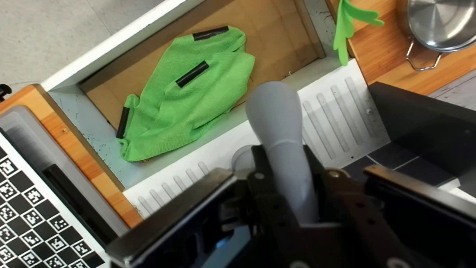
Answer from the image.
To head to the pot at column 437, row 21, should the green cloth at column 176, row 112 move down or up in the image?
up

Does the green cloth at column 176, row 112 measure wider than 48 mm? Yes or no?
yes

With the pot at column 437, row 21 as the goal, is the required motion of the green cloth at column 176, row 112 to the left or to the right in the image?
right

